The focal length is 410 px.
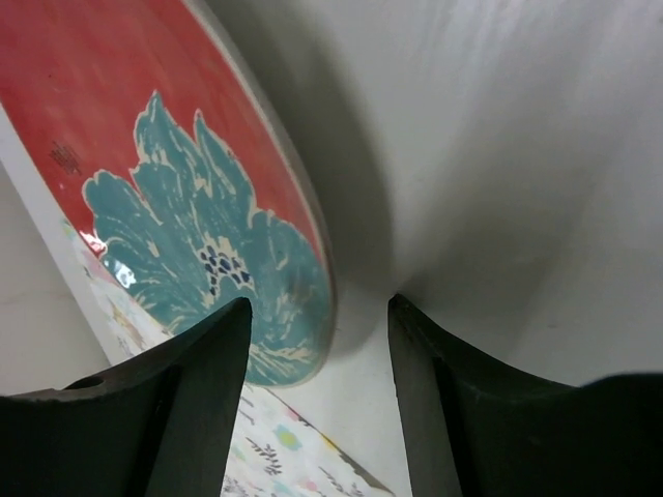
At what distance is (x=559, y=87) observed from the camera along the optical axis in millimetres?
85

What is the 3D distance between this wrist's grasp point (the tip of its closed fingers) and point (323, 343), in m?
0.02

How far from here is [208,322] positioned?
11.4cm

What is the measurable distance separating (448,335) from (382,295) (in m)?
0.05

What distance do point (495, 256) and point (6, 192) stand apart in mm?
521

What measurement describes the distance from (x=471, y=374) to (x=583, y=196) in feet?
0.17

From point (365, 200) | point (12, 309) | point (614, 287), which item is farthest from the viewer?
point (12, 309)

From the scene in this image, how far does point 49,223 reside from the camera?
388 mm

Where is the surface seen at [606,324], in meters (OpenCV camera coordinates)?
(0.072, 0.019, 0.107)

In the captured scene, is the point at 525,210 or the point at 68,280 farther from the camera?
the point at 68,280

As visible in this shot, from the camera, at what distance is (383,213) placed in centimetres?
13.3

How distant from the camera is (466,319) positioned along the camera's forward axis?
13.6cm

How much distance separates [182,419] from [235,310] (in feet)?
0.16

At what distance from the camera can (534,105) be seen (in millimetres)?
90

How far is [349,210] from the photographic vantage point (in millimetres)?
142

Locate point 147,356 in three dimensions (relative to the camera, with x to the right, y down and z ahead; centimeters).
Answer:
(-4.2, 2.4, 9.2)

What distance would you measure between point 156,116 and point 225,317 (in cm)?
8.8

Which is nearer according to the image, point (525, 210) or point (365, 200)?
point (525, 210)

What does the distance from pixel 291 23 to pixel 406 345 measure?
0.10 m

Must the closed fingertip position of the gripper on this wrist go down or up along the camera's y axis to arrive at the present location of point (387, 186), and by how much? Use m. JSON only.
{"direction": "up", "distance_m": 0.039}

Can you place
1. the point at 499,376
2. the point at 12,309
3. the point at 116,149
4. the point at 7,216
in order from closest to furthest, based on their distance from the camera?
the point at 499,376, the point at 116,149, the point at 7,216, the point at 12,309

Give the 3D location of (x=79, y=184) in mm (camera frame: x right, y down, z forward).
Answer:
(-143, -37, 228)

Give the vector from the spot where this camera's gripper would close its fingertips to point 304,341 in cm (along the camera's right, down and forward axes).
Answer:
(-0.7, 1.7, 1.8)

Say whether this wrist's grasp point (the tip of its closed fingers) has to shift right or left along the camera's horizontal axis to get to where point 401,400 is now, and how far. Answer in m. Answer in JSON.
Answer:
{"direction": "right", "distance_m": 0.026}

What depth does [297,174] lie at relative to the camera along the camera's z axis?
0.11 meters

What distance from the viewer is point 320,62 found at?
0.383ft

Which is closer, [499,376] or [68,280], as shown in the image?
[499,376]
